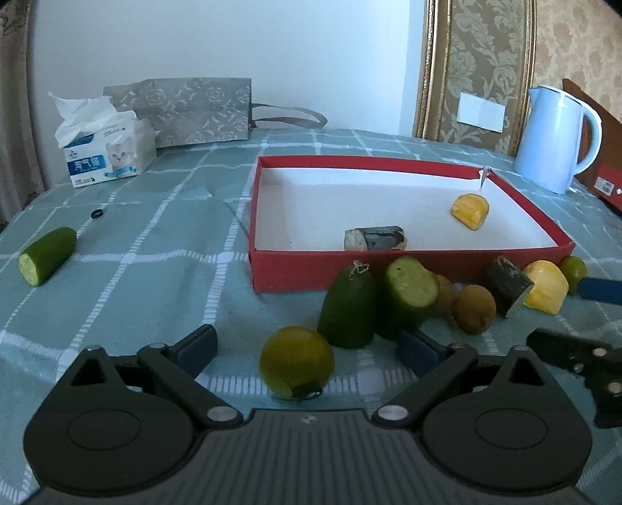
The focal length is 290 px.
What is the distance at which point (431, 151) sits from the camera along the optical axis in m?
0.540

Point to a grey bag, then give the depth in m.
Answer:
[194,111], 0.440 m

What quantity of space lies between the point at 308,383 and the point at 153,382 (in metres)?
0.066

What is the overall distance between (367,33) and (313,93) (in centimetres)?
23.9

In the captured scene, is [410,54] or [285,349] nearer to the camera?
[285,349]

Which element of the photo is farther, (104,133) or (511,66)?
(511,66)

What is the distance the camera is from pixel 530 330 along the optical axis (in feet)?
0.544

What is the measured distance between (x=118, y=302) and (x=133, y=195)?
194 millimetres

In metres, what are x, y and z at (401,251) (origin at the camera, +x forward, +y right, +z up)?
(0.177, 0.059, 0.005)

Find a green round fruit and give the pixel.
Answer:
[573, 268]

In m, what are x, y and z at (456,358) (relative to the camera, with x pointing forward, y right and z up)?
(0.085, 0.049, -0.033)

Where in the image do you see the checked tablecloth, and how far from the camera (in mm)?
(156,295), 181 mm

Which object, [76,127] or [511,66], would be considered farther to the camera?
[511,66]

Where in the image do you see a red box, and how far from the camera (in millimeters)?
[311, 274], 183 millimeters

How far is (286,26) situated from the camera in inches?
23.12

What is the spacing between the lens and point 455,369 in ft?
0.255

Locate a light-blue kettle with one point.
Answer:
(554, 140)

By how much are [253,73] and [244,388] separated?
0.781 metres

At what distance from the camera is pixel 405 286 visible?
5.99 inches

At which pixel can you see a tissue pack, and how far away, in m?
(107,150), 0.324 m

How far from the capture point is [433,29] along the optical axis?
516mm

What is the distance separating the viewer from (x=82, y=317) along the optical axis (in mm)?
156

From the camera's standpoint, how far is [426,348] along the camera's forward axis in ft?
0.356
